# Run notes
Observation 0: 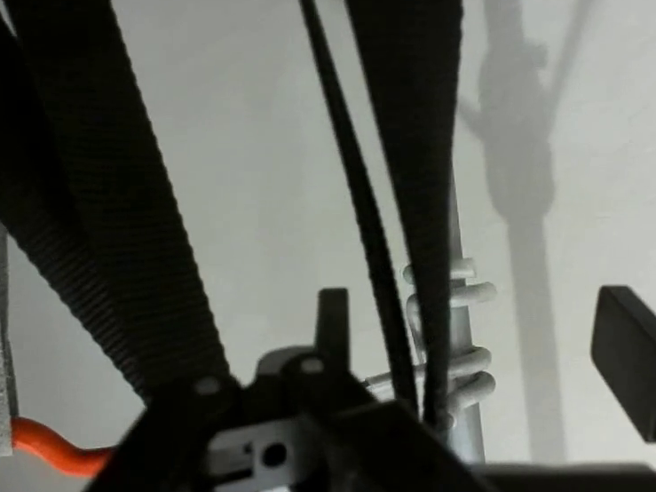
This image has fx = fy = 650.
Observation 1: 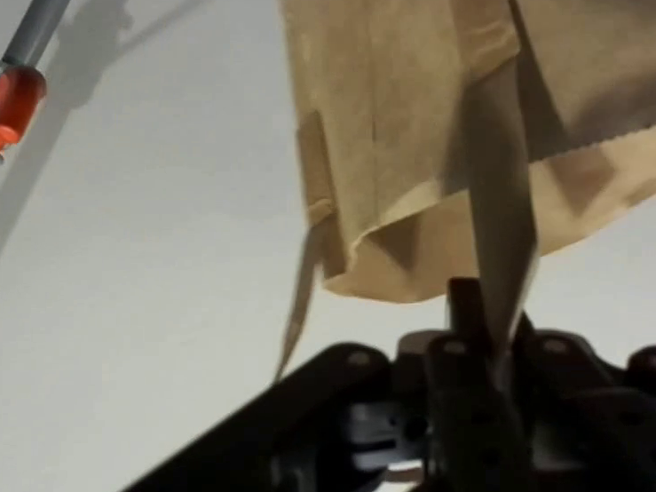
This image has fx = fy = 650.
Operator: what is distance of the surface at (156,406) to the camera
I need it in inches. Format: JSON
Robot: {"estimate_in": 28.7}
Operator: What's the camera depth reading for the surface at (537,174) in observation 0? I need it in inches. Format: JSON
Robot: {"estimate_in": 20.4}
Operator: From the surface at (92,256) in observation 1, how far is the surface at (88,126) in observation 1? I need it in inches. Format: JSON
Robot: {"estimate_in": 6.1}
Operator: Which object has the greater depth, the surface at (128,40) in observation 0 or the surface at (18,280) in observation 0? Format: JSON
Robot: {"estimate": "surface at (18,280) in observation 0"}
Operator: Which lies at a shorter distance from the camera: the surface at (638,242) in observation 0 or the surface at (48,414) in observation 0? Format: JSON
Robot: {"estimate": "surface at (638,242) in observation 0"}
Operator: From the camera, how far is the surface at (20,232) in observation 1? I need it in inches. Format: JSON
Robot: {"estimate_in": 29.4}
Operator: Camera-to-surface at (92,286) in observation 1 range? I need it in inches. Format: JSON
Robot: {"estimate_in": 29.3}
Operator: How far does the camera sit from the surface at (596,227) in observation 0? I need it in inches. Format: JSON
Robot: {"estimate_in": 19.2}
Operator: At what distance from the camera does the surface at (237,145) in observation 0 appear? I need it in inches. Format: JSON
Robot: {"estimate_in": 30.5}
